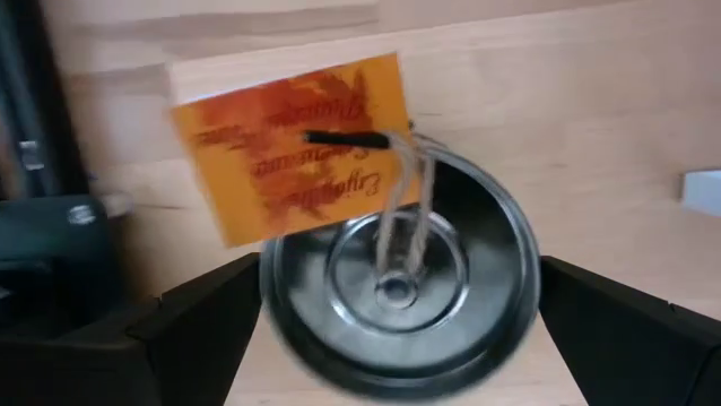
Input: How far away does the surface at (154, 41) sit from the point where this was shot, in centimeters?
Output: 18.4 cm
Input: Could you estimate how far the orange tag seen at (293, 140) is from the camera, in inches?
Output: 3.4 in
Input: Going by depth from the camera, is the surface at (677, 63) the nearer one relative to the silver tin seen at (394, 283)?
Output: Nope
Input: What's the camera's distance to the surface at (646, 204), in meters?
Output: 0.176 m
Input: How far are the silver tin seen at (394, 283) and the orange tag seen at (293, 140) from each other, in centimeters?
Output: 4.5 cm
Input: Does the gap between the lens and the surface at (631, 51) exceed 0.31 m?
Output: Nope
